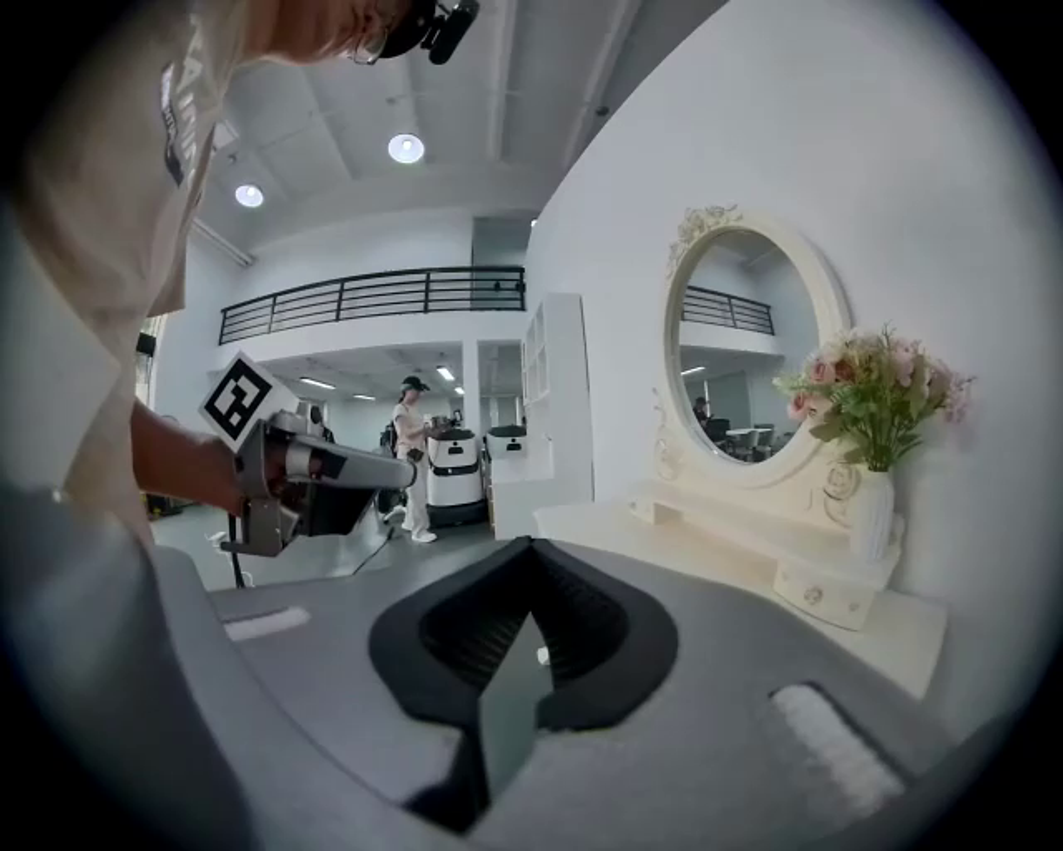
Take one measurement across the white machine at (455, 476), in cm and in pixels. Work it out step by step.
Real size ≈ 51.8 cm
Opposite edges: (428, 479), (480, 475)
Size in pixels = sqrt((480 - 428)^2 + (479 - 475)^2) = 52 px
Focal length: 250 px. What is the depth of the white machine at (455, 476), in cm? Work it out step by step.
Distance from the camera = focal length * real size / size in pixels = 250 * 51.8 / 52 = 249.0 cm
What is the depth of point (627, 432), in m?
1.019
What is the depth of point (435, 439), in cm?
241.9
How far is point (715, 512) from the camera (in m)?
0.473
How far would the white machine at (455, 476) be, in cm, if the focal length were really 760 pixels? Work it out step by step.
Distance from the camera = focal length * real size / size in pixels = 760 * 51.8 / 52 = 757.1 cm
